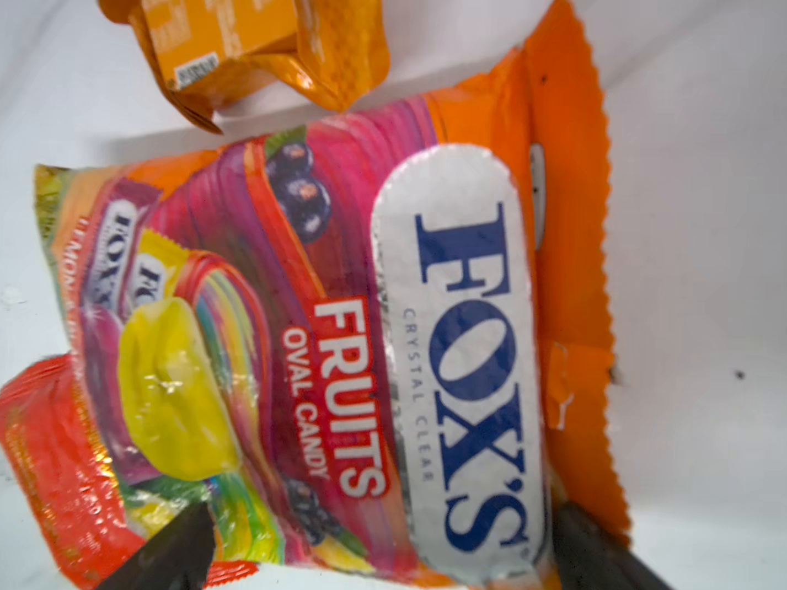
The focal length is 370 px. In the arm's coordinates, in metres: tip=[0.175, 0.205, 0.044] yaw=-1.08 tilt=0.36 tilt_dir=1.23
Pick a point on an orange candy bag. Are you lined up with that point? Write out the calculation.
Orange candy bag: pixel (335, 364)
Spot straight below the gripper: (398, 452)
Error right in the image ≈ -0.007 m
Error up in the image ≈ 0.042 m
Image right, in the arm's axes = (cos(yaw), sin(yaw)) = (cos(-1.08), sin(-1.08)) = (0.471, -0.882)
Image up, in the arm's axes = (-sin(yaw), cos(yaw)) = (0.882, 0.471)
Move = error right · image right + error up · image up = -0.007 · (0.471, -0.882) + 0.042 · (0.882, 0.471) = (0.034, 0.026) m
New position = tip + move = (0.175, 0.205) + (0.034, 0.026) = (0.209, 0.231) m
Length of the move = √(0.034² + 0.026²) = 0.043 m
Lined up (within 0.02 m)? 0.043 ≥ 0.02, so no
